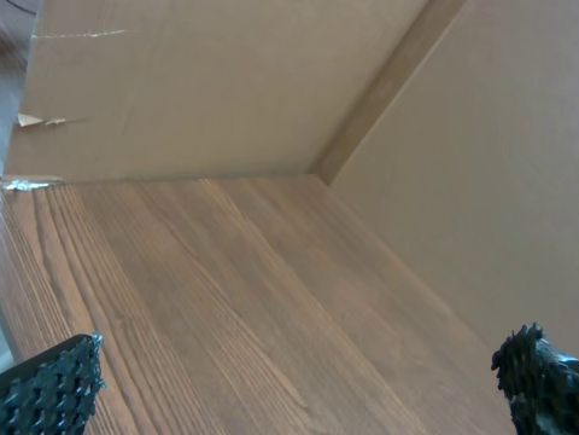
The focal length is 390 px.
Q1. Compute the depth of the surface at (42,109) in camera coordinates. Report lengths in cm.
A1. 48.4 cm

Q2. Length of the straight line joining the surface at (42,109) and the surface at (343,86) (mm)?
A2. 630 mm

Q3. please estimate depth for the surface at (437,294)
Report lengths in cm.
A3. 92.9 cm

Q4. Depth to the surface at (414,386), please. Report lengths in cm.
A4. 64.4 cm

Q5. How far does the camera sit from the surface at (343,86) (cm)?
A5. 91.1 cm

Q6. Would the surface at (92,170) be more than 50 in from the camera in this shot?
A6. no

